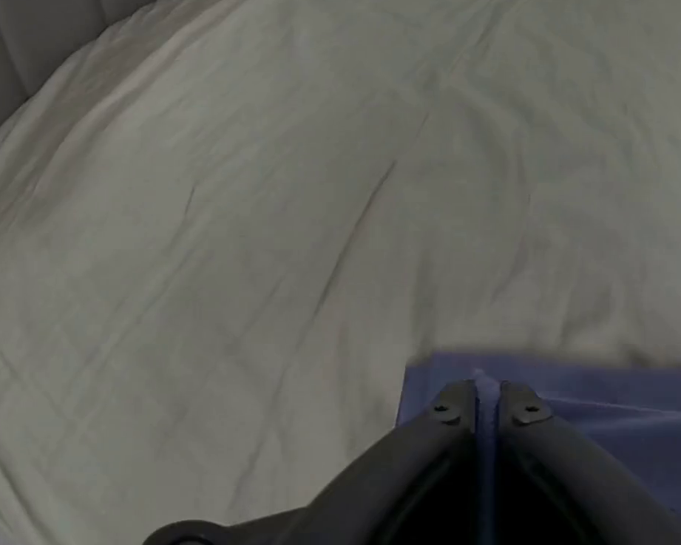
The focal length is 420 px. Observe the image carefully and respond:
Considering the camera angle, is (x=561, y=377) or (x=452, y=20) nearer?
(x=561, y=377)

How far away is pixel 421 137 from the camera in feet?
1.02

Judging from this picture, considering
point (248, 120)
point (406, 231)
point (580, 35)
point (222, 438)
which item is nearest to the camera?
point (222, 438)

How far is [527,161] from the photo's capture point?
0.28 m

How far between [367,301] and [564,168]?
18.1 cm

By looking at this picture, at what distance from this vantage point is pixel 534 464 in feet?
0.23

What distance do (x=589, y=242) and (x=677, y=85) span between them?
28.3cm

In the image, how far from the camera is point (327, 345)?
9.30 inches

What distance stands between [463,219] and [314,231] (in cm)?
9.9

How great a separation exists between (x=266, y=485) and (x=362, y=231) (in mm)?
162

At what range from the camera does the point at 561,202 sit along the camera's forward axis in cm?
26.1

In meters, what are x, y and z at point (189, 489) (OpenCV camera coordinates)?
(-0.088, 0.114, 0.205)

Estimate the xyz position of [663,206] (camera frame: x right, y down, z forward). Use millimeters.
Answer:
(239, -44, 244)

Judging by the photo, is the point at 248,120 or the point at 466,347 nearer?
the point at 466,347

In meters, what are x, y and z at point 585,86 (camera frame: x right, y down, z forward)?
(0.230, -0.180, 0.326)

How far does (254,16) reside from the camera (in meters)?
0.46

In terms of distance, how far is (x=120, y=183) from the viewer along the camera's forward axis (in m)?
0.33

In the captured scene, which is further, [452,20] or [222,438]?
[452,20]

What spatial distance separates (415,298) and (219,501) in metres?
0.16

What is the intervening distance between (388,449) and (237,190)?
0.26m

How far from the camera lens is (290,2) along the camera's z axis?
1.565ft

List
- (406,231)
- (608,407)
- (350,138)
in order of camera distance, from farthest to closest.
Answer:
(350,138) > (406,231) > (608,407)

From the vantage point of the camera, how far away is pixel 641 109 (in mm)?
302
